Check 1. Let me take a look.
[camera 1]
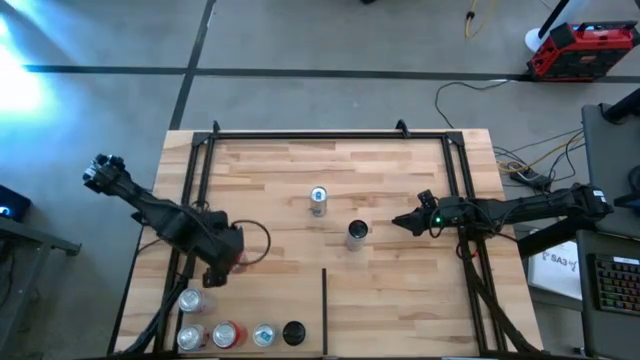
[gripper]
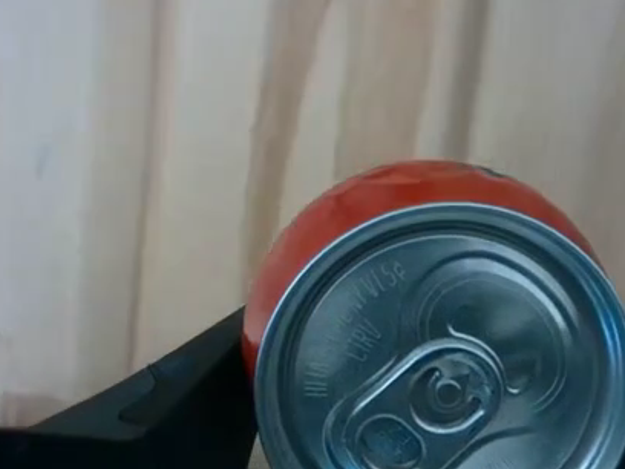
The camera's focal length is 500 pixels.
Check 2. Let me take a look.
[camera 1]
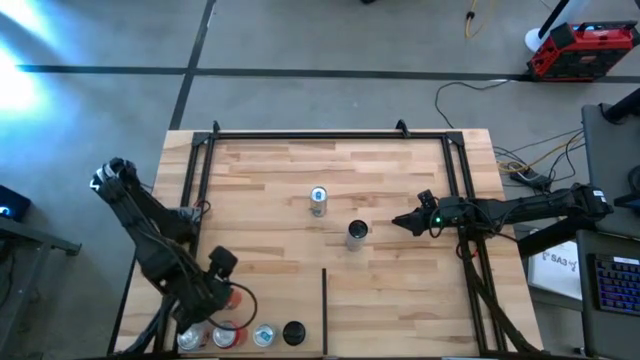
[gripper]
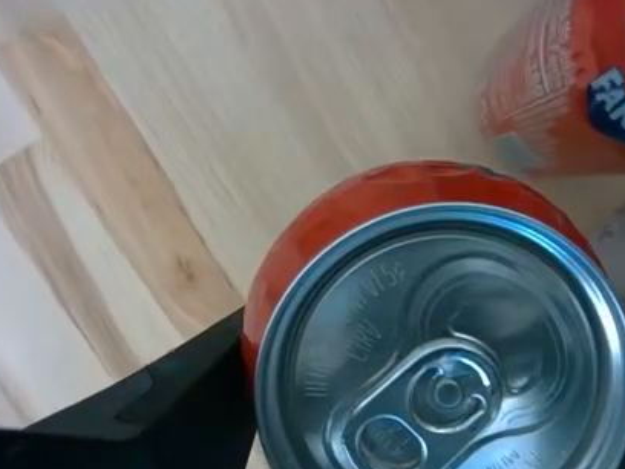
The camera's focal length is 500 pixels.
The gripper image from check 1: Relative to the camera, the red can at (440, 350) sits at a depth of 3 inches.
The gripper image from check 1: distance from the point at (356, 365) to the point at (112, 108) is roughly 10 inches
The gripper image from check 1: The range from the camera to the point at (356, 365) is 3 inches.
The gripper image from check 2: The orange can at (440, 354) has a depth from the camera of 3 inches.
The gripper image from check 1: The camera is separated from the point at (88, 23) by 11 inches.
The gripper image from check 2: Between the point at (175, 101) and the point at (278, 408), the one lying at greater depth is the point at (175, 101).
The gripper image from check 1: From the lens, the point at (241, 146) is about 11 inches away.
